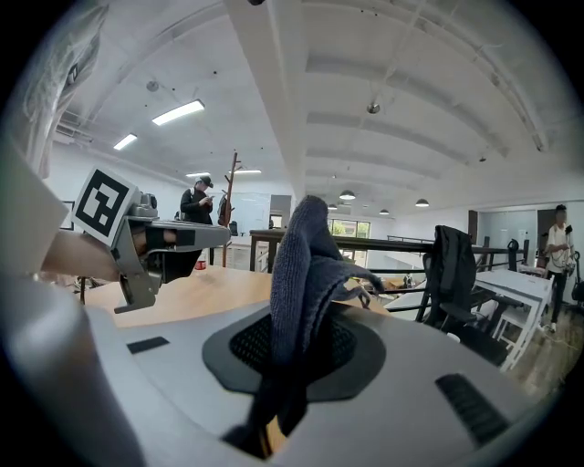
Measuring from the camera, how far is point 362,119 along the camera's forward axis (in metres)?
2.492

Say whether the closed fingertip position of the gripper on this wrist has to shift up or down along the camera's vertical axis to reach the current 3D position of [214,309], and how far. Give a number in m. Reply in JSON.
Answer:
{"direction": "down", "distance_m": 0.215}

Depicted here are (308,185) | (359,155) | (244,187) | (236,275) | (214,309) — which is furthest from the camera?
(308,185)

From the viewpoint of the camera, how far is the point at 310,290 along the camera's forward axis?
0.081 meters

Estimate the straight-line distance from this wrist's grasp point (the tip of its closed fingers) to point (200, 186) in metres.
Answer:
2.497

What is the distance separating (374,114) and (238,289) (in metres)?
3.968

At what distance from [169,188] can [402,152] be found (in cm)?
861.0

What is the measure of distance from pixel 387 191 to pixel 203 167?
813.5 cm

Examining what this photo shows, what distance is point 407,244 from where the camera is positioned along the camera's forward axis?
0.887m

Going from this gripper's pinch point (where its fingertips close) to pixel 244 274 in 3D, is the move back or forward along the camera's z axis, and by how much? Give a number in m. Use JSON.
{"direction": "forward", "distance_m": 0.677}

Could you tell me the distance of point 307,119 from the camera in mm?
2816

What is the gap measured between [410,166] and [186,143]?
750.7cm

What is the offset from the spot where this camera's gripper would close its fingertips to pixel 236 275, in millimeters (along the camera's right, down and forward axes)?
(-331, 198, 635)

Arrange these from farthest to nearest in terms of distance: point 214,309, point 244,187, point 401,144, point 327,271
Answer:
point 244,187 > point 401,144 > point 214,309 > point 327,271

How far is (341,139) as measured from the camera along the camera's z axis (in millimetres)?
3322

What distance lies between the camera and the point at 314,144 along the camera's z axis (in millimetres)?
3718

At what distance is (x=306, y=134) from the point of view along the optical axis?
3.341m

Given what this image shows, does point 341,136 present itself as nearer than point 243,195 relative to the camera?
Yes

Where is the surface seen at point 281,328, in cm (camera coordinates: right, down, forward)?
(-0.8, 5.5, 6.9)

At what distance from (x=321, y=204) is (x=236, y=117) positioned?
13.639 ft

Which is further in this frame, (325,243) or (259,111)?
(259,111)

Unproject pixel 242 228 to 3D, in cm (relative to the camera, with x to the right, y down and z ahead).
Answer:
(-230.0, -17.4, 574.8)

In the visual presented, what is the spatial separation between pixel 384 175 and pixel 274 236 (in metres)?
5.620

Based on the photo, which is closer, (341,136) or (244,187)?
(341,136)

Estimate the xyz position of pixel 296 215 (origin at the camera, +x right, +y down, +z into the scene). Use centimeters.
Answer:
(0.0, -1.1, 8.6)

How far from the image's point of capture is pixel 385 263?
562.0cm

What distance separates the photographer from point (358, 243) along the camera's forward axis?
2.920 ft
